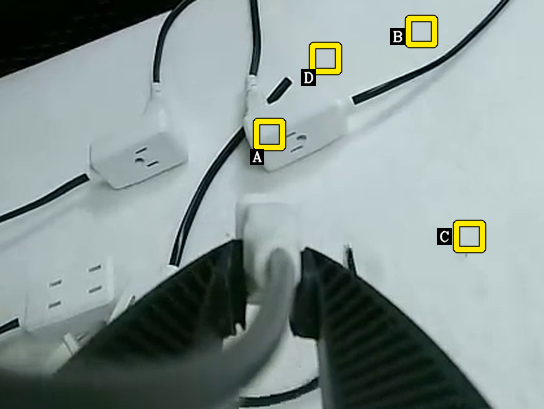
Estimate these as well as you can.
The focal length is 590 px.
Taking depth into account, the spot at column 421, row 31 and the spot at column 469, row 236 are thirteen centimetres apart.
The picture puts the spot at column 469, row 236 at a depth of twenty-six centimetres.
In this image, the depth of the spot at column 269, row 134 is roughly twenty-nine centimetres.
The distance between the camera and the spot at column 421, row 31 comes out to thirty-three centimetres.
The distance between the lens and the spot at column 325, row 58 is thirty-four centimetres.
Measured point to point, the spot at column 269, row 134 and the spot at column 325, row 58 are eight centimetres apart.
